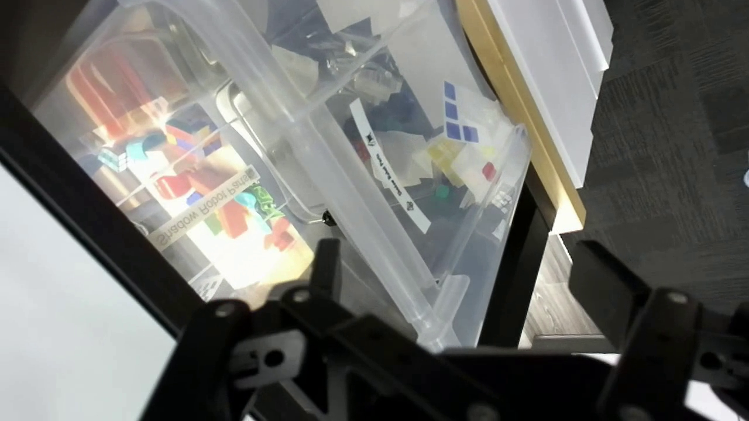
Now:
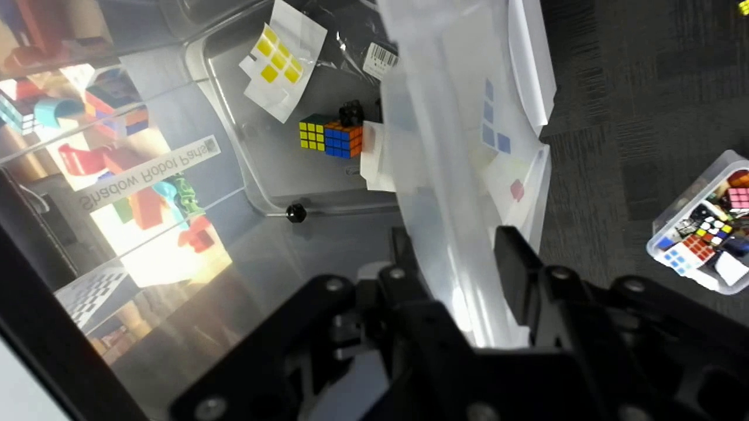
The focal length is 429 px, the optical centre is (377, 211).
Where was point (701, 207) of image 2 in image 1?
out of view
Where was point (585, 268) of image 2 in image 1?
[675, 212]
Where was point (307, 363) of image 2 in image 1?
on the gripper
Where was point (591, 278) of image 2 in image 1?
[683, 224]
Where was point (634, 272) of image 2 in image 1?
[733, 208]
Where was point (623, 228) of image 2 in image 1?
[713, 164]
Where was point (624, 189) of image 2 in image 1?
[708, 121]
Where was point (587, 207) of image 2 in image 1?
[668, 147]
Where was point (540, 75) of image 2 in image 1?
[593, 18]
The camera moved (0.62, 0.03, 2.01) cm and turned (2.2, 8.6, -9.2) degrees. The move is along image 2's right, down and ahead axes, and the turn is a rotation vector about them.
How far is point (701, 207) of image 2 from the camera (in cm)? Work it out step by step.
In image 1: out of view, so can't triangulate
Depth ~ 111.2 cm
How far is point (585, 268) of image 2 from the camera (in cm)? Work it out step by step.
In image 1: (675, 212)
Lens distortion: small
Without the rotation = (675, 212) rotated by (-2.2, -8.6, 9.2) degrees = (584, 267)
Shift in x = 584 - 585 = -1 px, too small to triangulate
Depth ~ 145.4 cm
